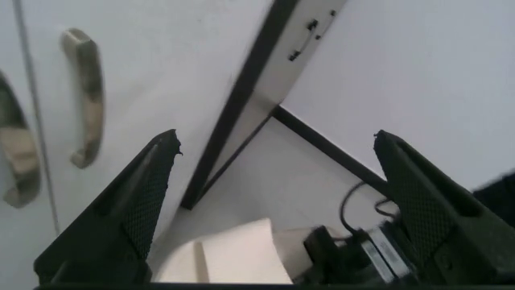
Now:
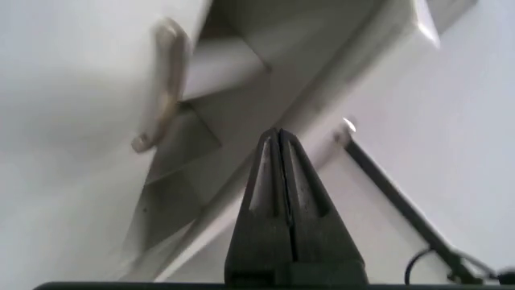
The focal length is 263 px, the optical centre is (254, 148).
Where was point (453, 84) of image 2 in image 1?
[366, 46]
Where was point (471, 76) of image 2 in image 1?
[379, 35]
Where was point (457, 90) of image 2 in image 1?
[371, 50]
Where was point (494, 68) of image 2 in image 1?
[395, 25]
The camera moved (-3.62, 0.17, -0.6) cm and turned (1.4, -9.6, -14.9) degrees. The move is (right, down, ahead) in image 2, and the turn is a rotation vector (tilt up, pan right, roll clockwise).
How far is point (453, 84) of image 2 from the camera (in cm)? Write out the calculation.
In image 1: (366, 46)
Lens distortion: small
Without the rotation = (366, 46) rotated by (-1.4, 9.6, 14.9) degrees = (446, 85)
Parallax in x = 446 - 453 = -7 px, too small to triangulate
Depth by eye ≈ 89.6 cm
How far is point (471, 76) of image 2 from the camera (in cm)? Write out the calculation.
In image 1: (379, 35)
Lens distortion: too large to triangulate
Depth by eye ≈ 85.6 cm
